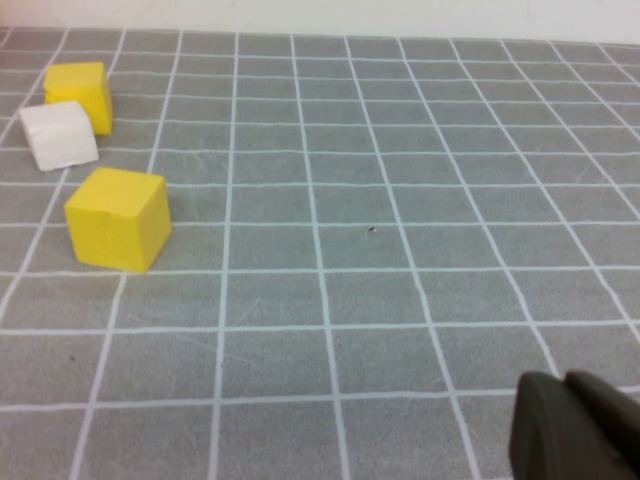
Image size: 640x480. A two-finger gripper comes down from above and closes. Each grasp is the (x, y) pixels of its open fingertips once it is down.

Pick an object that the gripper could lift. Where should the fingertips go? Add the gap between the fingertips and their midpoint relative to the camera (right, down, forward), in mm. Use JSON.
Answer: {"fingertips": [[27, 242], [194, 264]], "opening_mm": 83, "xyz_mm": [-101, 0, 296]}

